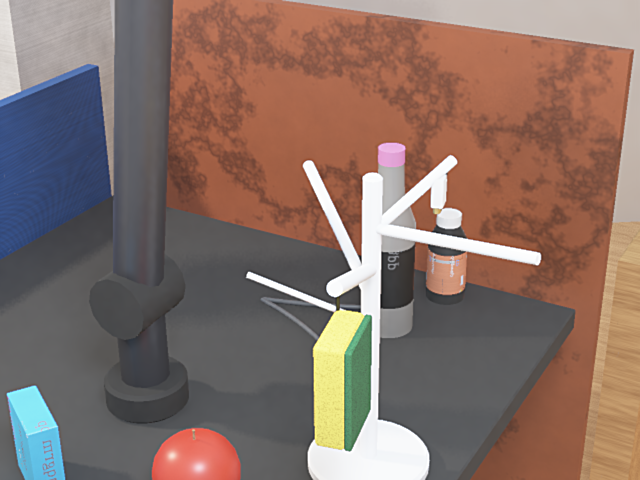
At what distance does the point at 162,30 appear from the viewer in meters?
0.968

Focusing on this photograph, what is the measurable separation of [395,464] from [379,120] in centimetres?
55.9

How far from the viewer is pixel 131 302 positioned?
108.3 cm

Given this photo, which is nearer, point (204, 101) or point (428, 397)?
point (428, 397)

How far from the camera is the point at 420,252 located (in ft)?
5.014

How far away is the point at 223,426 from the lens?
45.11 inches

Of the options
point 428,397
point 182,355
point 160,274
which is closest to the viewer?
point 160,274

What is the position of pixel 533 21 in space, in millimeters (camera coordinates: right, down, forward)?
(657, -672, 3363)

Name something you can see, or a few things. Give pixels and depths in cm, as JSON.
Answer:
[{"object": "plug", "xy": [438, 194], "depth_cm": 99.3}, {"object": "sponge", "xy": [342, 380], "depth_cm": 84.2}]

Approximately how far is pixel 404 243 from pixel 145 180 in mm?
342

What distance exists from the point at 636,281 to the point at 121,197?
1294mm

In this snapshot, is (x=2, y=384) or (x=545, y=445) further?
(x=545, y=445)

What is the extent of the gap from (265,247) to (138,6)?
0.608 meters

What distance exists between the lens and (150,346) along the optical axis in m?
1.129

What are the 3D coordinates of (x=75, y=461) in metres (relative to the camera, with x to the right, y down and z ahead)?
(-0.245, 0.222, 1.096)

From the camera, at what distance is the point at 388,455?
1078mm

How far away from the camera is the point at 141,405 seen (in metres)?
1.136

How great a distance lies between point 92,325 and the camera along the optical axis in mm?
1330
